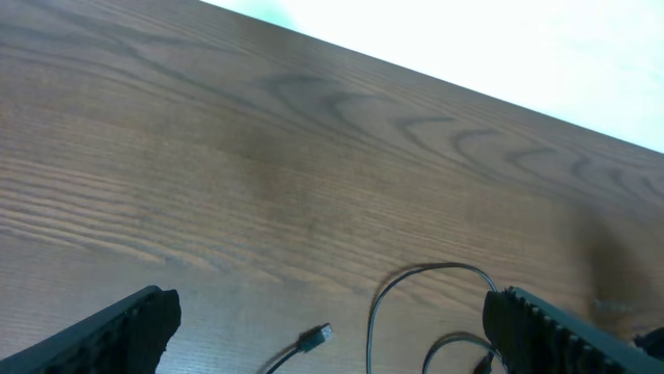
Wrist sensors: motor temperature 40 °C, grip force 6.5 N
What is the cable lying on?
The black cable is lying on the wooden surface.
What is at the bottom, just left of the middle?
It is the end of a black cable with a USB-style plug.
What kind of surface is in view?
It is a brown wooden surface with visible grain.
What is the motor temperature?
40 °C
To line the hand up with the black plug at (315, 336), how far left or right, and how far up or down? I need it in mm. Roughly is fine. Say it as you would aloud.
twenty-one millimetres to the left; two hundred fifty-three millimetres down
